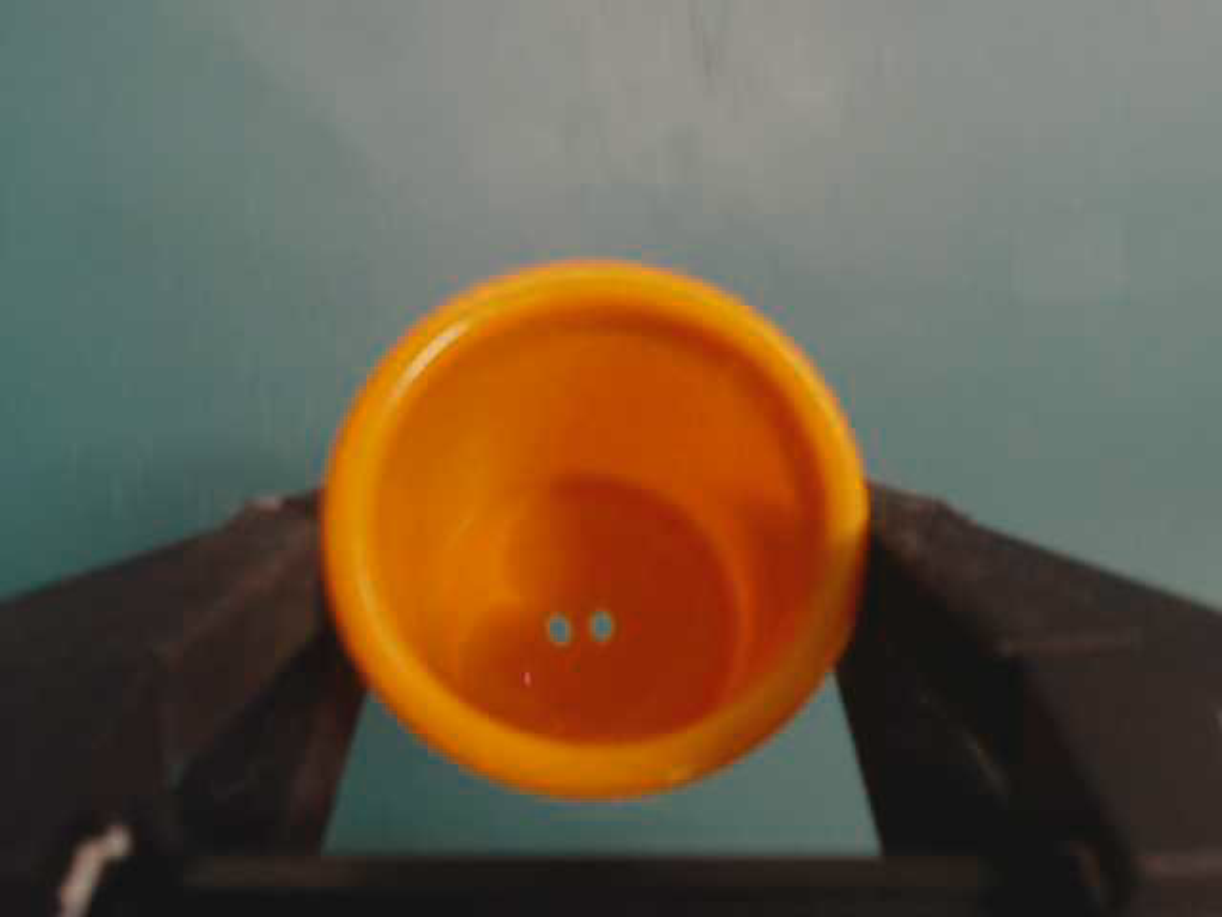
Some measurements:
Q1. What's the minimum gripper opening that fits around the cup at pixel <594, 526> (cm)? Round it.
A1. 6cm.

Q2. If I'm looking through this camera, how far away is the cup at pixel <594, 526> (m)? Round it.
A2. 0.16m.

